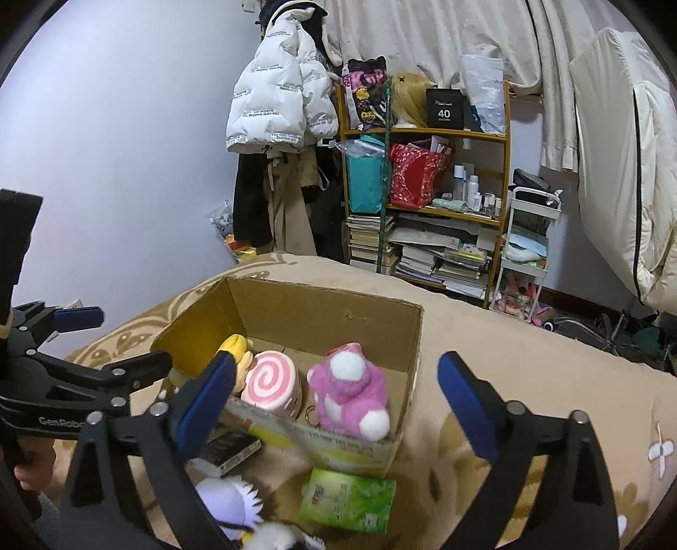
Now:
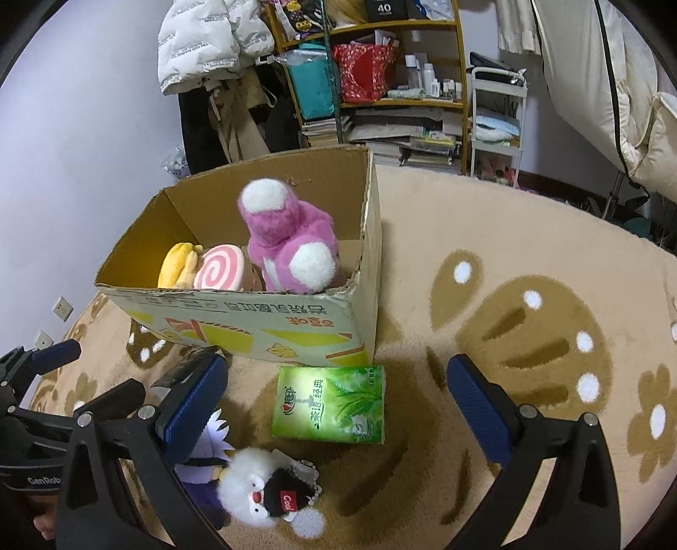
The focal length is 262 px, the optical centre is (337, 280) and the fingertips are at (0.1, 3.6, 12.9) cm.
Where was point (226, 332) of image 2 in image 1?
[274, 434]
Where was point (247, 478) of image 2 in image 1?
[271, 544]
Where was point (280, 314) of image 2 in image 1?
[337, 444]
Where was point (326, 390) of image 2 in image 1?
[349, 493]
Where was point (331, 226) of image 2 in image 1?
[386, 385]
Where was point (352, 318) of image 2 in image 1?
[388, 455]
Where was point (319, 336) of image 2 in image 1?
[357, 458]
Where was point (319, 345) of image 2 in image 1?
[353, 462]
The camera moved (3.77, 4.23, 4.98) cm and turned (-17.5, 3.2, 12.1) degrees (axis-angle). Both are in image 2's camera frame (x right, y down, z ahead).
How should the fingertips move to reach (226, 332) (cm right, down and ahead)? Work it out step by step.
Match in image 1: (274, 434)
Lens distortion: too large to triangulate
Depth by eye ≈ 17.2 cm
Right of the camera ≈ -7.9 cm
Down from the camera ≈ 3.7 cm
Offset = (right, down, depth) − fingertips = (-7.9, 3.7, 17.2) − (0.1, 3.6, 12.9) = (-8.0, 0.1, 4.3) cm
Between the fingers? no
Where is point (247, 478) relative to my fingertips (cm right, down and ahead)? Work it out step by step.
Match in image 1: (271, 544)
Lens distortion: too large to triangulate
Depth by eye ≈ 12.4 cm
Right of the camera ≈ -5.7 cm
Down from the camera ≈ 12.6 cm
Offset = (right, down, depth) − fingertips = (-5.7, 12.6, 12.4) − (0.1, 3.6, 12.9) = (-5.8, 9.0, -0.5) cm
Between the fingers? no
